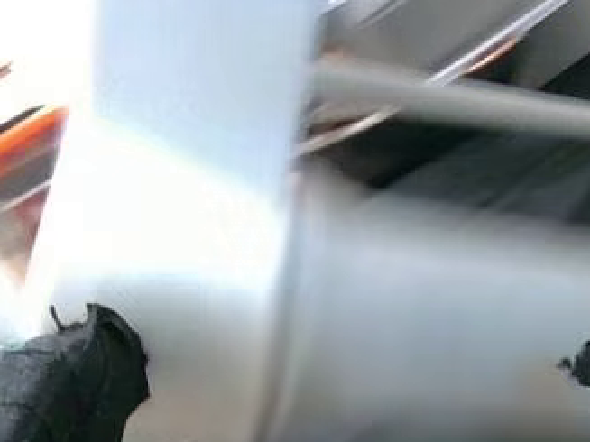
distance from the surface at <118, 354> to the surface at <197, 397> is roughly 0.6 in
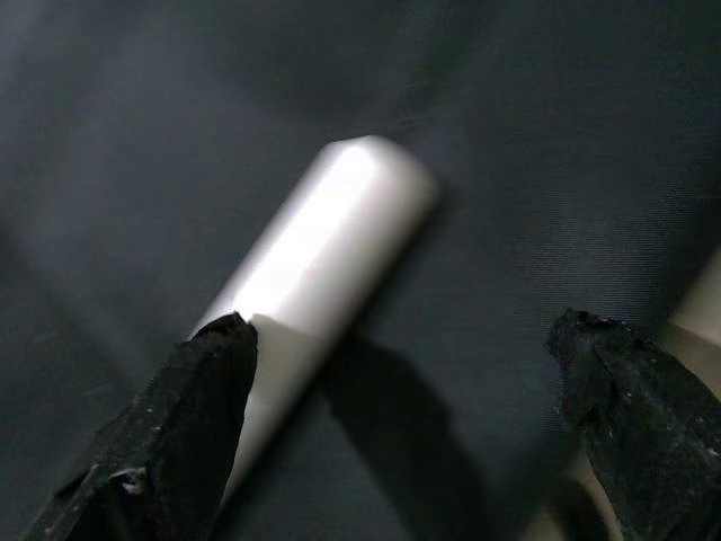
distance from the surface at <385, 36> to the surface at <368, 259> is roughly 3.0 in
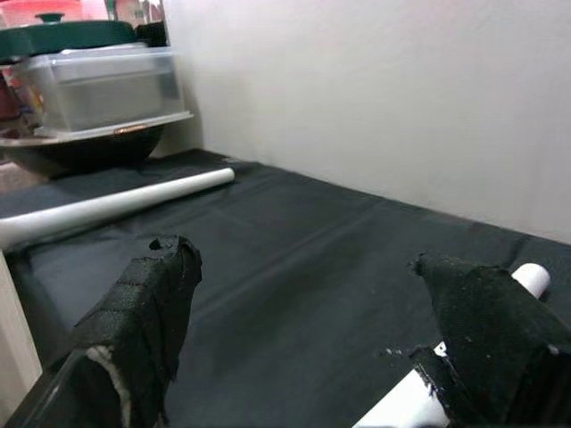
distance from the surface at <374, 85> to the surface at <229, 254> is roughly 14.1 in
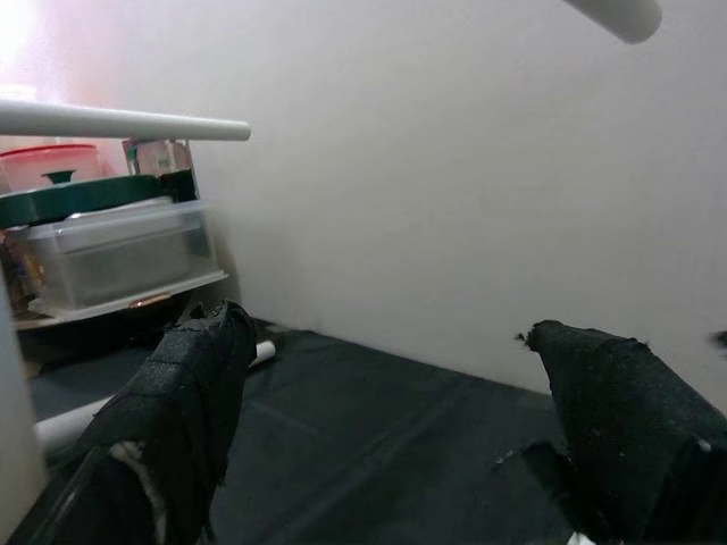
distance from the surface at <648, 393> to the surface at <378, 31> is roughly 25.5 in
